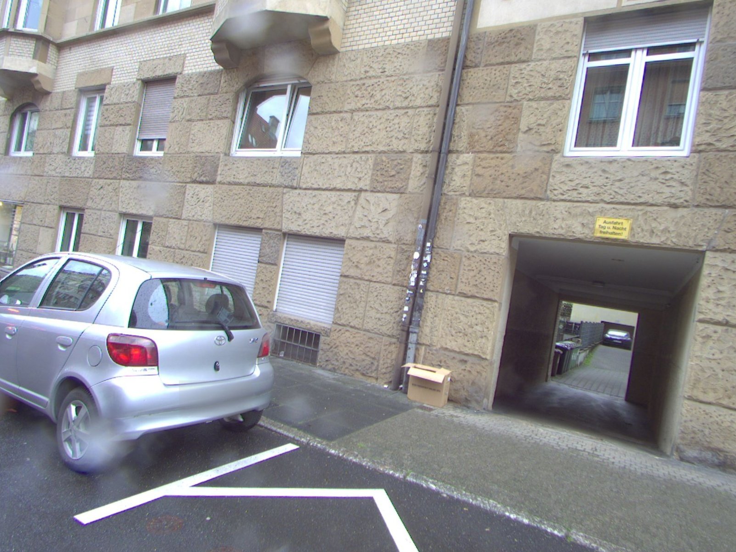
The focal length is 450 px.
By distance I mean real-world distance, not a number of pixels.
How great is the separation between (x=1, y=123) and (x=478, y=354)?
678 inches

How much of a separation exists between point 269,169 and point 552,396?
334 inches

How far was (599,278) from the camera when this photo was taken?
972 cm

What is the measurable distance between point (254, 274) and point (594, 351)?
929 inches

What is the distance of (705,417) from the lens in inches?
193

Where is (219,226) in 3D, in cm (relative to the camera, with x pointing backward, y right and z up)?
(-938, -306, 99)

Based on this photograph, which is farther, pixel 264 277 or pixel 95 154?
pixel 95 154

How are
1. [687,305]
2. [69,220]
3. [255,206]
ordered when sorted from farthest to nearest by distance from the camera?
1. [69,220]
2. [255,206]
3. [687,305]

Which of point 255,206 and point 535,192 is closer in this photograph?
point 535,192

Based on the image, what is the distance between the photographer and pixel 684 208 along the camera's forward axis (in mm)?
5211

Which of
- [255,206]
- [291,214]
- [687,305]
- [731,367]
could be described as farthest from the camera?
[255,206]

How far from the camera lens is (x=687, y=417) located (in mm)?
4977

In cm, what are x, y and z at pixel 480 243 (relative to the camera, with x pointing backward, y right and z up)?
(-639, 158, 44)

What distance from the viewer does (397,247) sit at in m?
7.05

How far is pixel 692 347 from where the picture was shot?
5.16m

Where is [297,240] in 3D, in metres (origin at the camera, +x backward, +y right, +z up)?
(-8.24, -1.27, 0.62)

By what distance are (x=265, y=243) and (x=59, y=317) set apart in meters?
5.09

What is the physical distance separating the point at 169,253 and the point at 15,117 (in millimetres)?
9713

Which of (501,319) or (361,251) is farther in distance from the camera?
(361,251)

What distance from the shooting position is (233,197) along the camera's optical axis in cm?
901

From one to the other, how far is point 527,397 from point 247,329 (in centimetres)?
810

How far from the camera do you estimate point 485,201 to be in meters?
6.39

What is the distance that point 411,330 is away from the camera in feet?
21.7
